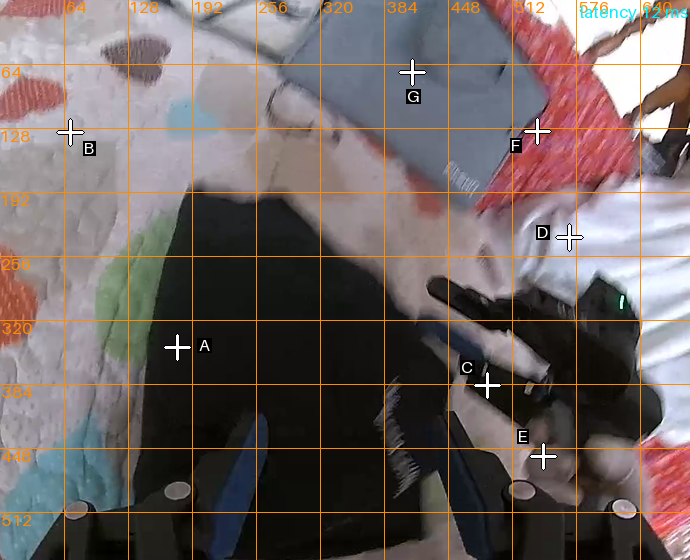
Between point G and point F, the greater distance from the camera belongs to point F.
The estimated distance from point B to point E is thirty-seven centimetres.
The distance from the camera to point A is fourteen centimetres.
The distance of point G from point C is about forty-one centimetres.
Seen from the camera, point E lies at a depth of seventeen centimetres.
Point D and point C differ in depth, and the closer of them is point C.
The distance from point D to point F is twenty-one centimetres.
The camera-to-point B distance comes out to nineteen centimetres.
